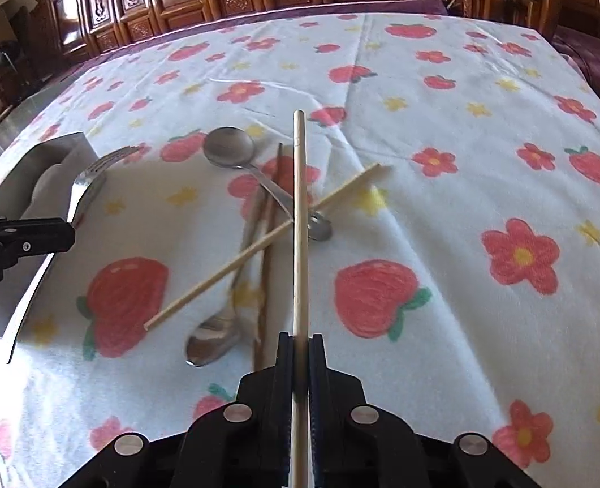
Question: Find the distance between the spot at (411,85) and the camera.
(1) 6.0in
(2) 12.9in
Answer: 2

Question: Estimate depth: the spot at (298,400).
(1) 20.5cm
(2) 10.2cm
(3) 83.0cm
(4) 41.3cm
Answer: 2

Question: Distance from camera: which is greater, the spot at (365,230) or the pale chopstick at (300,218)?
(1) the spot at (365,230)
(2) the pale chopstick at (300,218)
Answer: 1

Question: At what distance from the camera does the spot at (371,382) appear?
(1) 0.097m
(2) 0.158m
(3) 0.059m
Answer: 2

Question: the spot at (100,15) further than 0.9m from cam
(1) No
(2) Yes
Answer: 2

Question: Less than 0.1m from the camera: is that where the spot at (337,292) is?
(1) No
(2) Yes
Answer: 1

